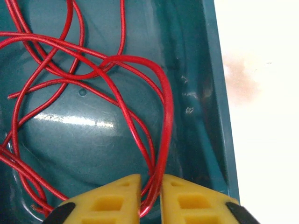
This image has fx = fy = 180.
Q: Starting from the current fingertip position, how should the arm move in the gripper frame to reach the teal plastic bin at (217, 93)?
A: right by 31 mm, then up by 44 mm, then forward by 12 mm
